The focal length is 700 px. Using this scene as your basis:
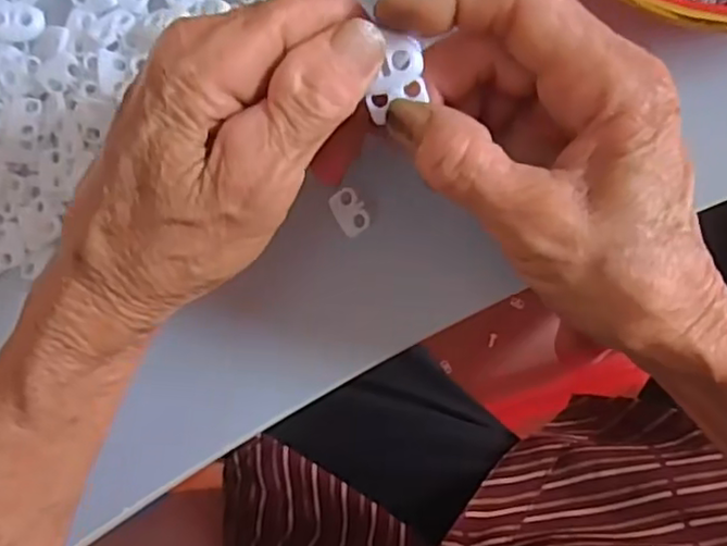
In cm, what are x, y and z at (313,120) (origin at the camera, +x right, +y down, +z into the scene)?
(-1.2, -4.1, 19.5)

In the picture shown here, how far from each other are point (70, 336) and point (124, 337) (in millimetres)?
14

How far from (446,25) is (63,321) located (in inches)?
5.36

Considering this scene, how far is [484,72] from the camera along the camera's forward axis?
209mm

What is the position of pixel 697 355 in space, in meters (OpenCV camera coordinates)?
(0.099, 0.024, 0.195)

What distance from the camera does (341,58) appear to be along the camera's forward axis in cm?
19.7

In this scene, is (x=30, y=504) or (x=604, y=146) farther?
(x=30, y=504)

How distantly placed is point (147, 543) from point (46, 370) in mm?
1043

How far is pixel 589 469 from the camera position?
1.325 feet

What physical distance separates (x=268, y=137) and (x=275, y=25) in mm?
30

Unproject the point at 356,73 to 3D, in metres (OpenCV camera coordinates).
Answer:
(-0.001, -0.056, 0.199)

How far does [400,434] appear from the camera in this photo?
0.517 meters

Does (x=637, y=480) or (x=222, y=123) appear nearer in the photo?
(x=222, y=123)

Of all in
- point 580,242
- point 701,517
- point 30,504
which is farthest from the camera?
point 701,517

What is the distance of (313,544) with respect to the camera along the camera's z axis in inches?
16.70

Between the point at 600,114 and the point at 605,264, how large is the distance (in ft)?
0.138

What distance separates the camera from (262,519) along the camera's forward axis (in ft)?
1.480

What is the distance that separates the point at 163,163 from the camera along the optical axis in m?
0.192

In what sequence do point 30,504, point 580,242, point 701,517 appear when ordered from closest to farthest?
1. point 580,242
2. point 30,504
3. point 701,517

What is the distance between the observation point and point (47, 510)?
0.245 meters

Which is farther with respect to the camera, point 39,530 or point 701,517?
point 701,517

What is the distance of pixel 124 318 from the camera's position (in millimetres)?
215
